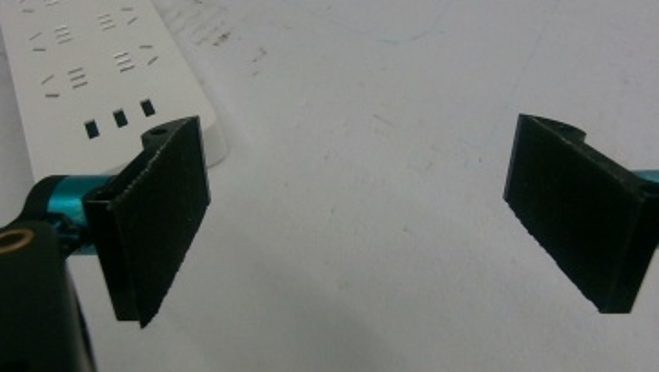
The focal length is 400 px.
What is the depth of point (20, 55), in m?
0.224
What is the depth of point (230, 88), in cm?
25.3
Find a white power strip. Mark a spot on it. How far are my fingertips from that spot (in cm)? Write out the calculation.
Where the fingertips would meet: pixel (356, 183), depth ≈ 11.2 cm
White power strip: pixel (104, 81), depth ≈ 21.4 cm
Forward = object depth - fingertip depth = 21.4 - 11.2 = 10.2 cm
Right of the fingertips ≈ -12.8 cm
Down from the fingertips ≈ -4.9 cm
Distance = √(forward² + right² + down²) = √(10.2² + (-12.8)² + (-4.9)²) = 17.1 cm
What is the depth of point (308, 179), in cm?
21.5
